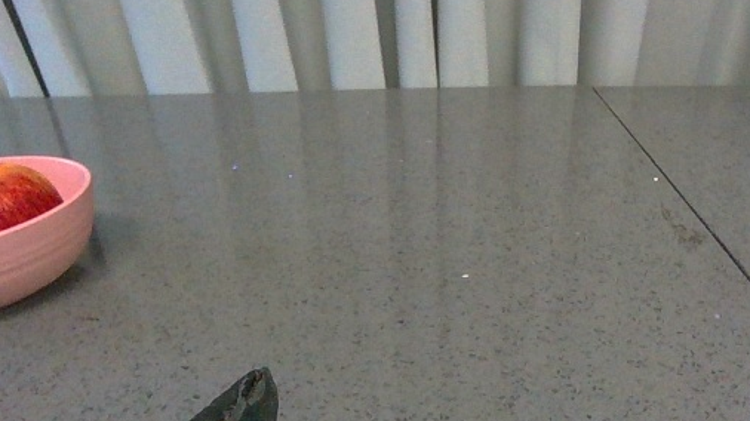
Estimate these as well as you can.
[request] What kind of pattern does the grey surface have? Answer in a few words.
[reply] Small dark speckles
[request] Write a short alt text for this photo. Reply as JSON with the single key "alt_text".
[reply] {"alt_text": "A piece of fruit in a bowl at the left of a shiny speckled surface, with pale vertical folds behind"}
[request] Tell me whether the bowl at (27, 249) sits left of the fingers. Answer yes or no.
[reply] Yes
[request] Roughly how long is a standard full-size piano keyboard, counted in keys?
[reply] 88 keys
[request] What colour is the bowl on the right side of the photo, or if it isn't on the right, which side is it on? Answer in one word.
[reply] Left
